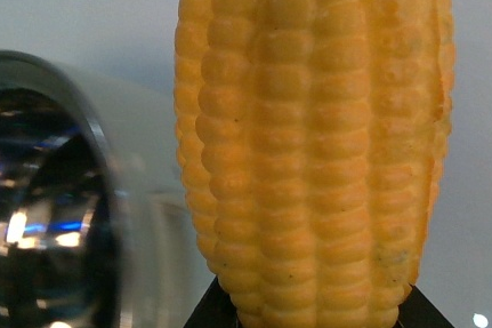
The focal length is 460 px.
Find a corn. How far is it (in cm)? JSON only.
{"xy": [316, 48], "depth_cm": 6.4}
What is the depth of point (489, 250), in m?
0.259
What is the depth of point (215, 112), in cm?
6.9
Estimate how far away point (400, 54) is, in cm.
6.5
